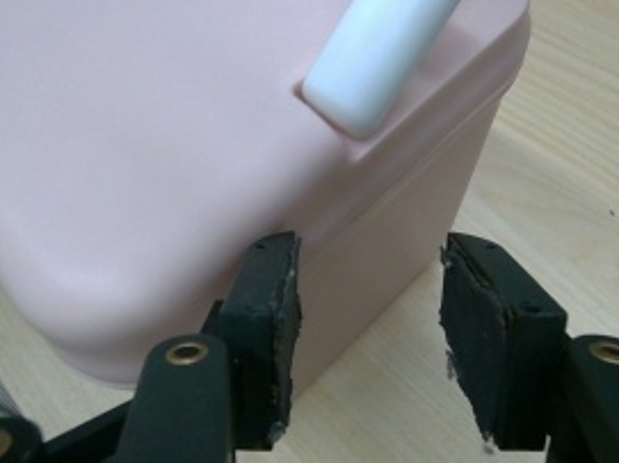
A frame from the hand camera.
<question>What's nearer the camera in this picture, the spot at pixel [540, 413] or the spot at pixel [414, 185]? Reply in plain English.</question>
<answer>Going with the spot at pixel [540, 413].</answer>
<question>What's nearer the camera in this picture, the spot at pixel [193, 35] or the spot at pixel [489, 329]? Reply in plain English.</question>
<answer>Going with the spot at pixel [489, 329].</answer>
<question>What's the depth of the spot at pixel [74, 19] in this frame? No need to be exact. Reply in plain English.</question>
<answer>Roughly 11 cm from the viewpoint.</answer>
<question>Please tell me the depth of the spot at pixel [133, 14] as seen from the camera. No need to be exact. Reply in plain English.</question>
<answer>Its depth is about 11 cm.</answer>
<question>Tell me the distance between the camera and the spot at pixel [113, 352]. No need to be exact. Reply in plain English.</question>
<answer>About 9 cm.</answer>
